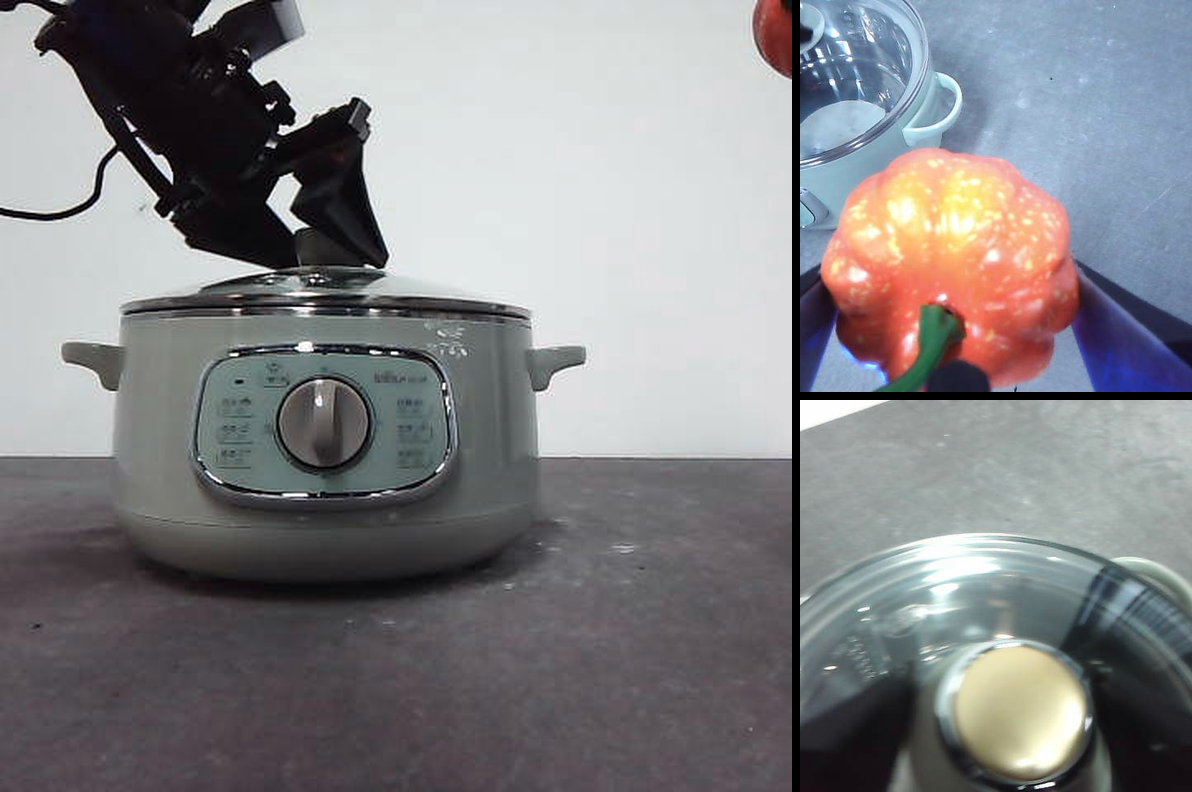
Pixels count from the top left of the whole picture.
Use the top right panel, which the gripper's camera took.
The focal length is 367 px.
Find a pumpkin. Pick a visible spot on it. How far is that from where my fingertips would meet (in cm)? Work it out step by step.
Where the fingertips would meet: at (952, 265), depth ≈ 13.4 cm
Pumpkin: at (950, 270), depth ≈ 8.7 cm
Ahead = object depth - fingertip depth = 8.7 - 13.4 = -4.7 cm
Right of the fingertips ≈ 0.0 cm
Down from the fingertips ≈ -0.8 cm
Total distance = sqrt(ahead^2 + right^2 + down^2) = sqrt((-4.7)^2 + 0.0^2 + (-0.8)^2) = 4.8 cm
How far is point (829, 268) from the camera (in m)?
0.094
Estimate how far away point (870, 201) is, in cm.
9.5
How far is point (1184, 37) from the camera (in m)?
0.524
